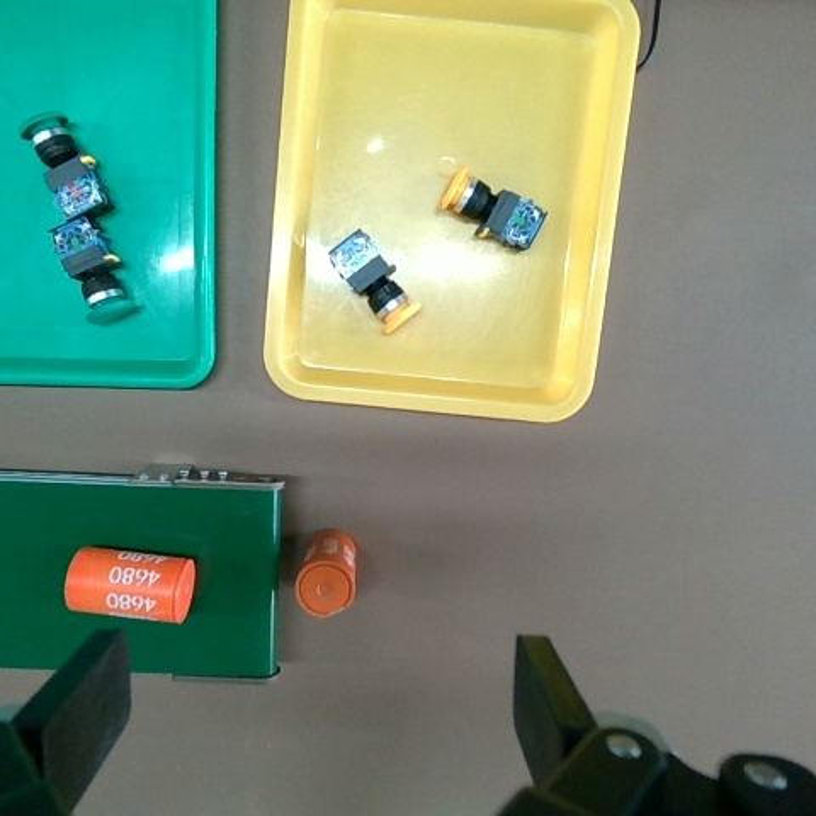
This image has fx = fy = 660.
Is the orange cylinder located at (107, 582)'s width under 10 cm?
Yes
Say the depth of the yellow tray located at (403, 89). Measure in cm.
About 52.3 cm
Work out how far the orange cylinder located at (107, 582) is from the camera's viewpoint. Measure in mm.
About 476 mm
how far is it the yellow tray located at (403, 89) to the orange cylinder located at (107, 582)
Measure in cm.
About 44.2 cm
